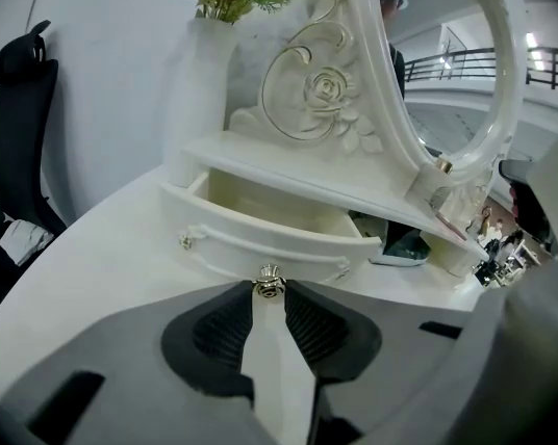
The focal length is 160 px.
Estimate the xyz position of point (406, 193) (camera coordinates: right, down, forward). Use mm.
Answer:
(238, -47, 248)

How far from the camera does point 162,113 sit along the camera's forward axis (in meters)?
0.198

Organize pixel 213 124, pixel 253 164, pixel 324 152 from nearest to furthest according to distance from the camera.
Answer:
1. pixel 253 164
2. pixel 213 124
3. pixel 324 152

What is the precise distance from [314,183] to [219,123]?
0.181 m

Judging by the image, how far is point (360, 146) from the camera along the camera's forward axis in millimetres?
230

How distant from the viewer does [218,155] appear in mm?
123

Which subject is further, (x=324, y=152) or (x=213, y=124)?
(x=324, y=152)

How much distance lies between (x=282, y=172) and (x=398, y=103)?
233 millimetres

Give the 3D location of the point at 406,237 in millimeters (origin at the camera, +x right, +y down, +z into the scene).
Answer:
(207, 29, 221)

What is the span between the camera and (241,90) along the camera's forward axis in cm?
18.5

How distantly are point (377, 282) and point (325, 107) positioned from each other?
0.850 feet

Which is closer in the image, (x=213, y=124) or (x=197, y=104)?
(x=197, y=104)

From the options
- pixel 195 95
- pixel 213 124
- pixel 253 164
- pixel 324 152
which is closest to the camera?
pixel 253 164

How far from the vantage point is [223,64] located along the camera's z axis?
14.5 centimetres

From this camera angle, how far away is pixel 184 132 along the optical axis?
17.2cm

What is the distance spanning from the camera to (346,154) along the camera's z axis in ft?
0.781

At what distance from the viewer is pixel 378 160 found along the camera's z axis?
24.3 cm

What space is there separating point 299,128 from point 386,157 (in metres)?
0.166

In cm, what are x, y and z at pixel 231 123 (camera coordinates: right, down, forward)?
(-7.3, -15.6, 21.1)

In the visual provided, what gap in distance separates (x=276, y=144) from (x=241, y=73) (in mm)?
124

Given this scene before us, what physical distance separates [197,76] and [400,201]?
37.1cm

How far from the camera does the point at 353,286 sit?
0.194 meters

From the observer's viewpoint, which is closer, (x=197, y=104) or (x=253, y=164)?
(x=253, y=164)
